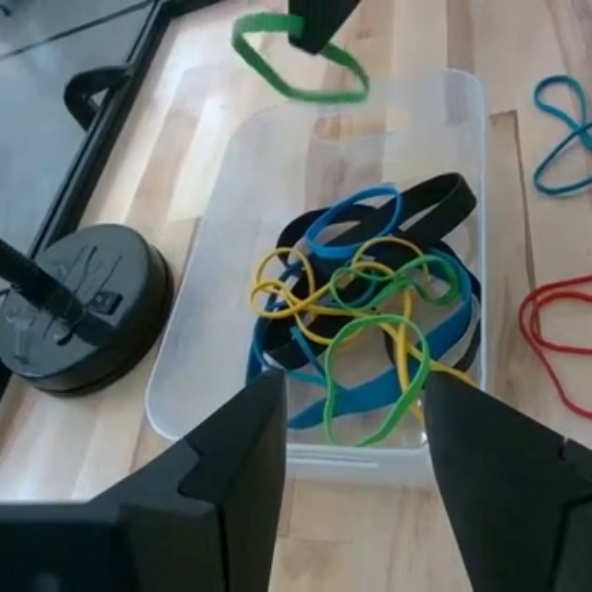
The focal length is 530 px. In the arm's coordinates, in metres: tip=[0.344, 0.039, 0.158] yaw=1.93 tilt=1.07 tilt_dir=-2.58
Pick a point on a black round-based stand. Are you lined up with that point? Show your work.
Black round-based stand: at (71, 354)
Going straight down, the gripper lands at: (461, 566)
Gap right in the image ~ -0.212 m
Gap up in the image ~ 0.131 m
Image right, in the arm's axes = (cos(yaw), sin(yaw)) = (cos(1.93), sin(1.93)) = (-0.352, 0.936)
Image up, in the arm's axes = (-sin(yaw), cos(yaw)) = (-0.936, -0.352)
Move = gap right * image right + gap up * image up = -0.212 * (-0.352, 0.936) + 0.131 * (-0.936, -0.352) = (-0.048, -0.245) m
Target = tip + move = (0.344, 0.039) + (-0.048, -0.245) = (0.296, -0.206) m
Distance to move = sqrt((-0.048)**2 + (-0.245)**2) = 0.250 m
Lined up (within 0.02 m)? 0.250 >= 0.02, so no
